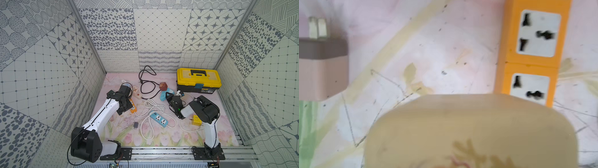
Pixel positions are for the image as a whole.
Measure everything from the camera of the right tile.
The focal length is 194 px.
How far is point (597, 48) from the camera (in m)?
0.197
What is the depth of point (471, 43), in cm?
18.7
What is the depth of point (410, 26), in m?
0.181
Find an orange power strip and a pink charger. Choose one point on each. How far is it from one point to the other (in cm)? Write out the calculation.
Orange power strip: at (533, 13), depth ≈ 15.4 cm
Pink charger: at (317, 68), depth ≈ 14.5 cm
Offset in the image plane ≈ 17.1 cm
Depth offset = 15.4 - 14.5 = 0.9 cm
Total distance = √(offset in the image plane² + depth offset²) = √(17.1² + 0.9²) = 17.1 cm
